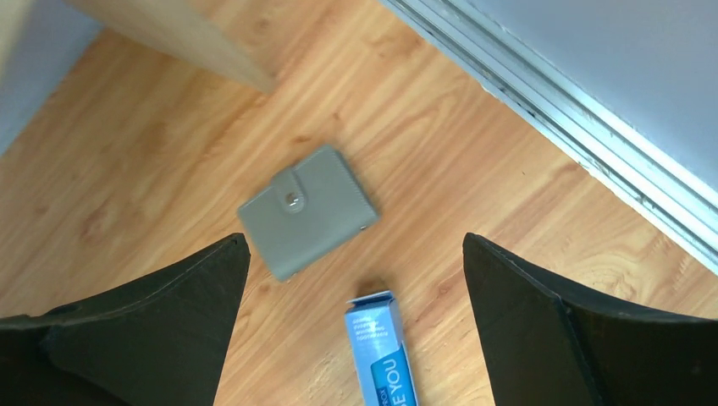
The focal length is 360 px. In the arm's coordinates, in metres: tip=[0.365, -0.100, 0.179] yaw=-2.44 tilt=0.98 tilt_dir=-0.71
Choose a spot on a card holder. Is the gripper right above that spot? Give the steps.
Card holder: pixel (312, 211)
Where the gripper would land: (395, 238)
Error right in the image ≈ -0.067 m
Error up in the image ≈ 0.024 m
Image right, in the arm's axes = (cos(yaw), sin(yaw)) = (cos(-2.44), sin(-2.44)) = (-0.764, -0.645)
Image up, in the arm's axes = (-sin(yaw), cos(yaw)) = (0.645, -0.764)
Move = error right × image right + error up × image up = -0.067 × (-0.764, -0.645) + 0.024 × (0.645, -0.764) = (0.067, 0.025) m
Goal = tip + move = (0.365, -0.100) + (0.067, 0.025) = (0.432, -0.075) m
Distance to move = √(0.067² + 0.025²) = 0.072 m
Lined up (within 0.02 m)? 0.072 ≥ 0.02, so no
